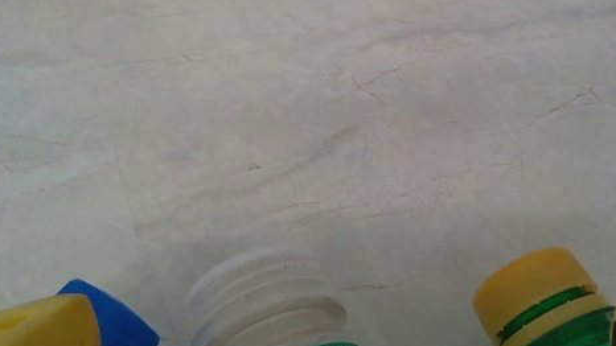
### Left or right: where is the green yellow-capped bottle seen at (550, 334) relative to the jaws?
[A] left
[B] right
B

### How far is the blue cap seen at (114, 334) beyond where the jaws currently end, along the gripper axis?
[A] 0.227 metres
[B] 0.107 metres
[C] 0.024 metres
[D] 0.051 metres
C

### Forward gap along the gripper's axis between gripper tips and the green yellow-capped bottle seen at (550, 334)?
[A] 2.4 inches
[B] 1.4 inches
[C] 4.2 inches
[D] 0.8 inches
D

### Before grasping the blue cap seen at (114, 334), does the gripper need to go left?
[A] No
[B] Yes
B

